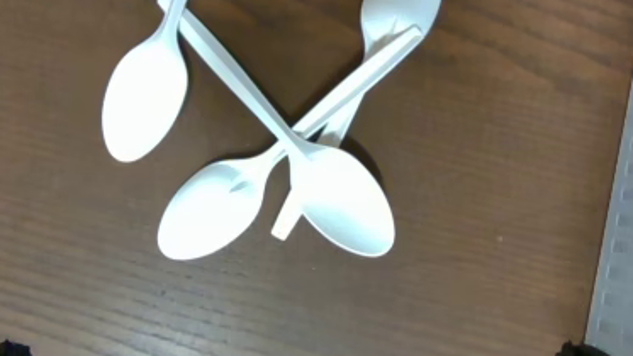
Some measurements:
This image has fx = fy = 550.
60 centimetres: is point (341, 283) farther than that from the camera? No
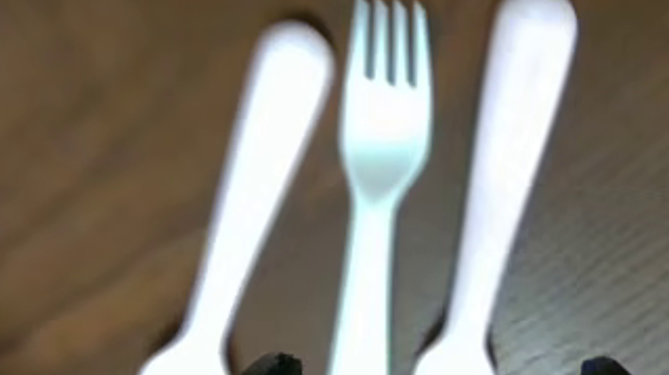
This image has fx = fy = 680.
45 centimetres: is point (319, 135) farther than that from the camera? No
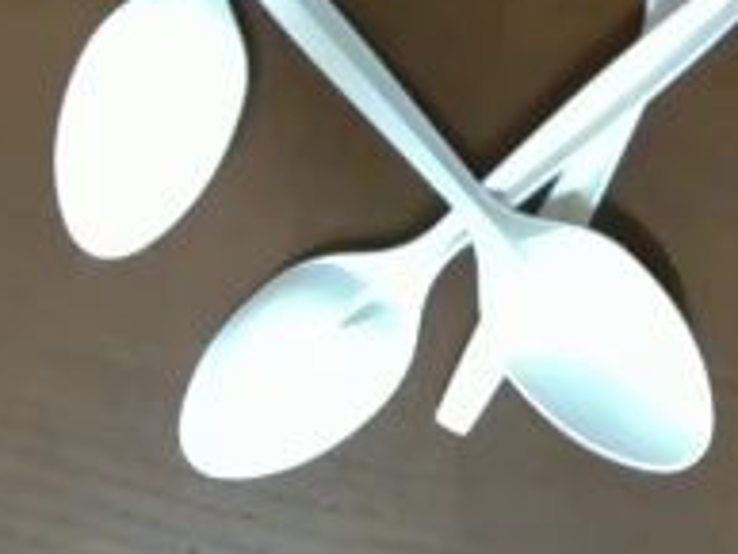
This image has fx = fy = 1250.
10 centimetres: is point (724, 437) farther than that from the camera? Yes
